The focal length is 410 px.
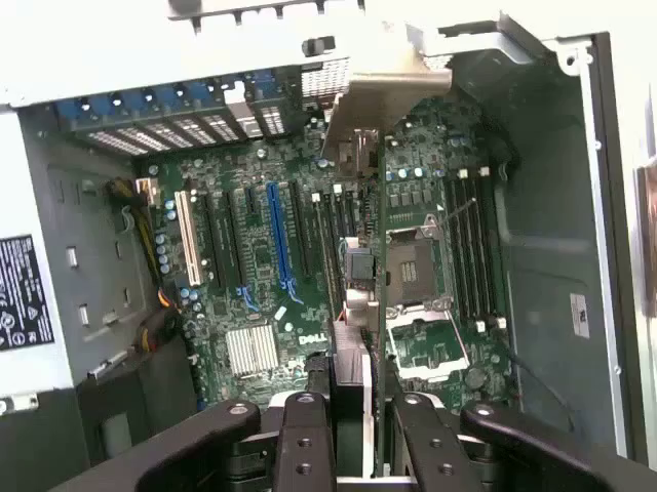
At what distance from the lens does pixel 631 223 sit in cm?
23.8

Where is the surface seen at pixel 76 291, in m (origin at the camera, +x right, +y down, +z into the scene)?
(-0.161, 0.026, 0.257)

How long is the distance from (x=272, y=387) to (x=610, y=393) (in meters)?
0.272

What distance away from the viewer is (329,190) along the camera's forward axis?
14.26 inches

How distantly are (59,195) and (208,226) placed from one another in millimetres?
132

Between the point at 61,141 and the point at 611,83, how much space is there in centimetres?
34.4

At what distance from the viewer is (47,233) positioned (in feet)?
0.782

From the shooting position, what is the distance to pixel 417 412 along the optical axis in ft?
0.332

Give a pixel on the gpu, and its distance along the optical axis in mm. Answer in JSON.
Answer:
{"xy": [351, 359], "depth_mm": 128}

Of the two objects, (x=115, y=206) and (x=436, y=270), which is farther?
(x=436, y=270)

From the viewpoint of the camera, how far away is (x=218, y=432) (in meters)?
0.090

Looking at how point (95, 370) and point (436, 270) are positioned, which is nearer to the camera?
point (95, 370)

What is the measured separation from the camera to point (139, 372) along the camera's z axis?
0.273 meters

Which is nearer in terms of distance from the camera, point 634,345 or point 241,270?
point 634,345

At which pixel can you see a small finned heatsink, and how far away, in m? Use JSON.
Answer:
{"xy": [252, 347], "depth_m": 0.382}

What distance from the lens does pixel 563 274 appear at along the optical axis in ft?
0.962

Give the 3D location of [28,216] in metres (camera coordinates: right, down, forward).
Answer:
(-0.173, -0.020, 0.232)

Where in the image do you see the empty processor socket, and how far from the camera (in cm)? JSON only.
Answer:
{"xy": [411, 271], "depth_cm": 38.7}

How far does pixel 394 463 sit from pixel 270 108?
0.806ft

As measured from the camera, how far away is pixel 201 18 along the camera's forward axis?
1.262 ft
